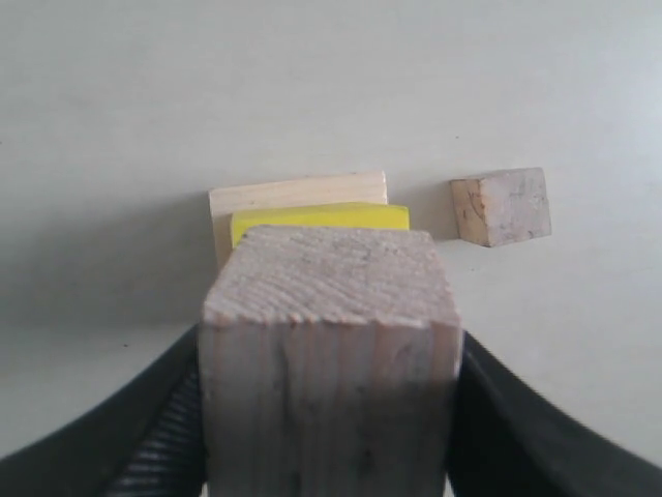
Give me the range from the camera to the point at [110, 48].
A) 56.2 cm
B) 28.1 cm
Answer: B)
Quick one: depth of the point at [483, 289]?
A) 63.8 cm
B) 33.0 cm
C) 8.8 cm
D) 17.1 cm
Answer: B)
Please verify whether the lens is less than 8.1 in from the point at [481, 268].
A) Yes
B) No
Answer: B)
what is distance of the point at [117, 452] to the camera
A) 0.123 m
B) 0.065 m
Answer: B)
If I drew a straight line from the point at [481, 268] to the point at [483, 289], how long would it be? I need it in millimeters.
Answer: 14 mm
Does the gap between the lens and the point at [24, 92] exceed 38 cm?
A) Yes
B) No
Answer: B)
